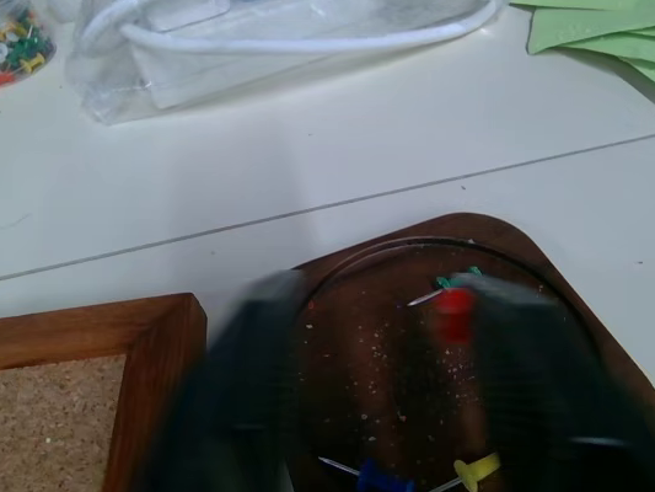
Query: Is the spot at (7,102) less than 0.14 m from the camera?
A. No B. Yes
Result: A.
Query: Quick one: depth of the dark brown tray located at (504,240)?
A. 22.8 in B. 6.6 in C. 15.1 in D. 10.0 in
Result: B.
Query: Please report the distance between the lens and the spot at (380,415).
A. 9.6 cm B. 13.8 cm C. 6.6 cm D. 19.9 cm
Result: B.
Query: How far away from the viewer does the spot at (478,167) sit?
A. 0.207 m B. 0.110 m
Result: A.
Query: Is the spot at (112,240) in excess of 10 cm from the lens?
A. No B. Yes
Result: B.
